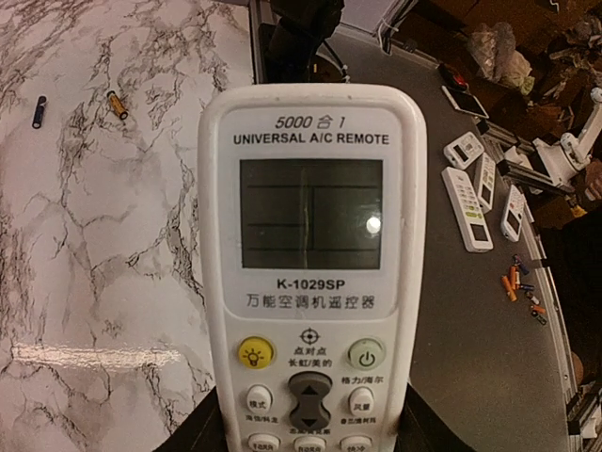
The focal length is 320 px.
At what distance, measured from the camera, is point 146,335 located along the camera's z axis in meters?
0.22

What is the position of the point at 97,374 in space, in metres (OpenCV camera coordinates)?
(-0.163, 0.110, 0.193)

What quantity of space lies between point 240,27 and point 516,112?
2.69 metres

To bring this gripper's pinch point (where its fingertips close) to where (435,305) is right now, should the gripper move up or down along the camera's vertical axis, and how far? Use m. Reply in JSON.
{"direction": "down", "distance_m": 0.034}

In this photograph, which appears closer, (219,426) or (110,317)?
(219,426)

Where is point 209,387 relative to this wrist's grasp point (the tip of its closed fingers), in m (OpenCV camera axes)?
(-0.079, 0.070, 0.132)

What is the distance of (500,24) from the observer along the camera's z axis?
1.35 m

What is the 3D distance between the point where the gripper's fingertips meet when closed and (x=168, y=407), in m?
0.18

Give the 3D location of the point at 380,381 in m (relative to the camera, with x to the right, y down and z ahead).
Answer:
(0.017, 0.034, 0.066)

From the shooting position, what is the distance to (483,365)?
1.134 feet

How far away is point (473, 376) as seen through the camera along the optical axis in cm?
33.2

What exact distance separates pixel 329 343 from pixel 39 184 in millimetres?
313

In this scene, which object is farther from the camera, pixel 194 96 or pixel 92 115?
pixel 194 96

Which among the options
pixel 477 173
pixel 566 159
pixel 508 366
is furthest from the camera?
pixel 566 159

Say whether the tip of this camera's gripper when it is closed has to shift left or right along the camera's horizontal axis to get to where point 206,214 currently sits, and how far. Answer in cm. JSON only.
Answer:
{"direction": "left", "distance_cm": 2.2}

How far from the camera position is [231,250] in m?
0.06

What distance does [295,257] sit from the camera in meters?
0.06

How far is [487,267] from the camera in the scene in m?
0.42

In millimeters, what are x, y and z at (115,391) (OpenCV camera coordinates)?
(-148, 122, 193)

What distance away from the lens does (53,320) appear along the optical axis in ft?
0.63

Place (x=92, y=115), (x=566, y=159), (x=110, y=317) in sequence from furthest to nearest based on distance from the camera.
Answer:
1. (x=566, y=159)
2. (x=92, y=115)
3. (x=110, y=317)

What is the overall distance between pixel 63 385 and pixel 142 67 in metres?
0.36

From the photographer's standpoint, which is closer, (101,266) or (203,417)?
(203,417)

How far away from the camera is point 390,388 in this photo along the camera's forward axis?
67 millimetres

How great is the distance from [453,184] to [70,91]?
535 mm

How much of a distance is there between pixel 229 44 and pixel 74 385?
462mm

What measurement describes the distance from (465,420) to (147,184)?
1.427 ft
